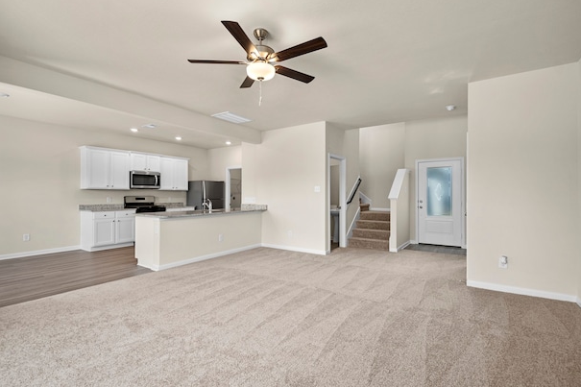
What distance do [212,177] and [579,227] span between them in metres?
7.98

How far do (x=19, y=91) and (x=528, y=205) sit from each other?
21.8ft

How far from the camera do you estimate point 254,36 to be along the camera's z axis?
8.55ft

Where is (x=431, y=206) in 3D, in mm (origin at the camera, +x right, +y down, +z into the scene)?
(3178, 302, 6444)

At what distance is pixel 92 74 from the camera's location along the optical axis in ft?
11.4

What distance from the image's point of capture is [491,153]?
11.8ft

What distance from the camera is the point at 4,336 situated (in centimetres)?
243

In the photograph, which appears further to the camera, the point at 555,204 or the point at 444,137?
the point at 444,137

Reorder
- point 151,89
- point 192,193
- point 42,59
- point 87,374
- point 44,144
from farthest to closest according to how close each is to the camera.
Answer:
point 192,193, point 44,144, point 151,89, point 42,59, point 87,374

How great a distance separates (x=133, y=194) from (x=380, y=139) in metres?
6.86

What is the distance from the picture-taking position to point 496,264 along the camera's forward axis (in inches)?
141

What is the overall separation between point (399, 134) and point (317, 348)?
709cm

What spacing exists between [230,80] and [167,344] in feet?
9.73

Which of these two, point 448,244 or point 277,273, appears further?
point 448,244

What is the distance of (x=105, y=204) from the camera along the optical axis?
667 cm

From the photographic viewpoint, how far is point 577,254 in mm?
3149

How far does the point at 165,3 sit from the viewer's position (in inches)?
86.5

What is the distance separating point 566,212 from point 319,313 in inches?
117

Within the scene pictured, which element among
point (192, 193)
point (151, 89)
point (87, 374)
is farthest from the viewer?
point (192, 193)

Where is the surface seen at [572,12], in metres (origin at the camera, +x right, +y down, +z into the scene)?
(2.25, -1.44, 2.27)

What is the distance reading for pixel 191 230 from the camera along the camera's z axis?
16.4ft

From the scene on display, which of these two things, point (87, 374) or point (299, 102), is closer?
point (87, 374)

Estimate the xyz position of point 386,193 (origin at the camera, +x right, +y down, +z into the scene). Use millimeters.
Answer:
(2745, 0, 8182)
